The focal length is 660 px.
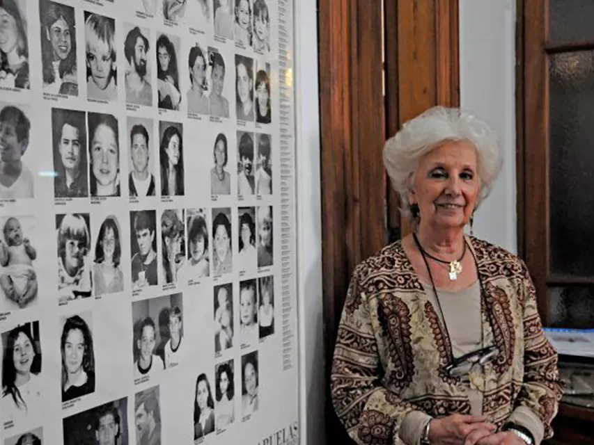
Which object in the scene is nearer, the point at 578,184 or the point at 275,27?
the point at 275,27

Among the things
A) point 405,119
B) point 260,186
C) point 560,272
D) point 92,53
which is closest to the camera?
point 92,53

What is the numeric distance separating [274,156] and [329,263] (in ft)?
1.15

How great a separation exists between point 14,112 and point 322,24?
35.2 inches

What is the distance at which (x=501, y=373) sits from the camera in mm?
1373

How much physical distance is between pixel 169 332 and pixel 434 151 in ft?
2.38

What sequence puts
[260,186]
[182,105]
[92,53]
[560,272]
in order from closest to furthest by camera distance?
[92,53], [182,105], [260,186], [560,272]

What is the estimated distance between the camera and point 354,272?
4.63 feet

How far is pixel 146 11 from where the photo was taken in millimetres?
908

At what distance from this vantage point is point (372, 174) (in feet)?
5.34

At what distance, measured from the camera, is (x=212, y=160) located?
1.06 metres

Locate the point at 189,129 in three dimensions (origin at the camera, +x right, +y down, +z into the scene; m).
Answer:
(-0.16, -0.14, 1.00)

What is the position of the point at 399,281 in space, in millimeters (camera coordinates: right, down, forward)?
(214, 124, 1378)

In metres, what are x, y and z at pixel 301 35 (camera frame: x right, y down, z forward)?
(0.01, -0.39, 1.38)

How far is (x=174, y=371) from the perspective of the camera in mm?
982

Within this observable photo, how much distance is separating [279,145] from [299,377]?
1.56 feet

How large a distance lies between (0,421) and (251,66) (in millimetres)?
723

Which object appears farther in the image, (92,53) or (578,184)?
(578,184)

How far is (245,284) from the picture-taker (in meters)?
1.17

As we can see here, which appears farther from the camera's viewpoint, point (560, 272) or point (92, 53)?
point (560, 272)

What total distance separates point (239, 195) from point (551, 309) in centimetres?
132

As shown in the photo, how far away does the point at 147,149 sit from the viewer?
3.00ft

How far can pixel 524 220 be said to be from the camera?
2067 millimetres
